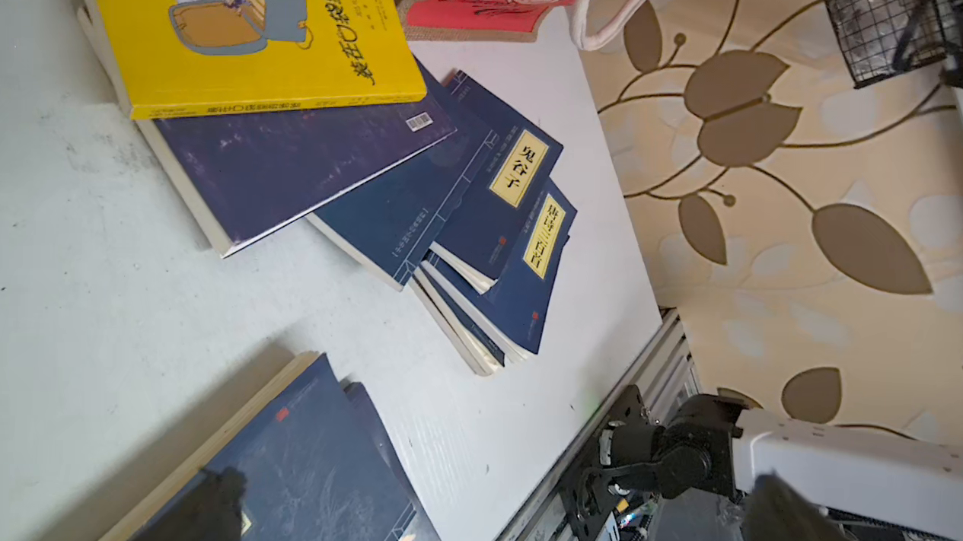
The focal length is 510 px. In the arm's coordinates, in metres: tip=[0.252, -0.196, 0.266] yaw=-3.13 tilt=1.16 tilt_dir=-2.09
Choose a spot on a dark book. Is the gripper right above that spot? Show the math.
Dark book: at (387, 219)
Spot straight below the gripper: (100, 484)
Error right in the image ≈ 0.122 m
Error up in the image ≈ 0.161 m
Image right, in the arm's axes = (cos(yaw), sin(yaw)) = (cos(-3.13), sin(-3.13)) = (-1.000, -0.012)
Image up, in the arm's axes = (-sin(yaw), cos(yaw)) = (0.012, -1.000)
Move = error right · image right + error up · image up = 0.122 · (-1.000, -0.012) + 0.161 · (0.012, -1.000) = (-0.120, -0.162) m
New position = tip + move = (0.252, -0.196) + (-0.120, -0.162) = (0.132, -0.358) m
Distance to move = √((-0.120)² + (-0.162)²) = 0.202 m
Lined up (within 0.02 m)? 0.202 ≥ 0.02, so no
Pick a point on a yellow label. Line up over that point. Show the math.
Yellow label: at (529, 149)
Spot straight below the gripper: (100, 484)
Error right in the image ≈ 0.263 m
Error up in the image ≈ 0.272 m
Image right, in the arm's axes = (cos(yaw), sin(yaw)) = (cos(-3.13), sin(-3.13)) = (-1.000, -0.012)
Image up, in the arm's axes = (-sin(yaw), cos(yaw)) = (0.012, -1.000)
Move = error right · image right + error up · image up = 0.263 · (-1.000, -0.012) + 0.272 · (0.012, -1.000) = (-0.260, -0.275) m
New position = tip + move = (0.252, -0.196) + (-0.260, -0.275) = (-0.008, -0.471) m
Distance to move = √((-0.260)² + (-0.275)²) = 0.378 m
Lined up to begin with (within 0.02 m)? 0.378 ≥ 0.02, so no
